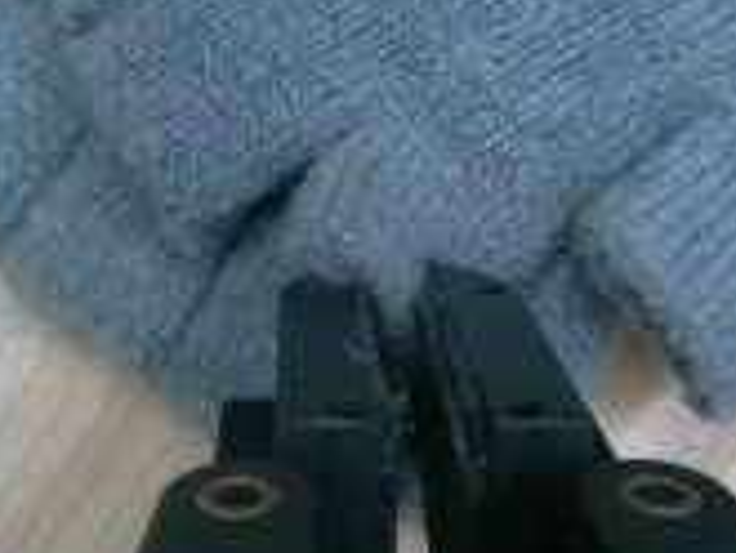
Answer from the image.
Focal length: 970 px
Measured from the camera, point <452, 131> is 10.7 cm away.
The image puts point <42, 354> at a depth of 11.2 cm.
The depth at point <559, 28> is 11.9 cm.
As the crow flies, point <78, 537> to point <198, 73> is 5.5 cm.
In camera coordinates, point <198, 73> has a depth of 11.1 cm.
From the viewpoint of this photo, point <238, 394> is 9.8 cm away.
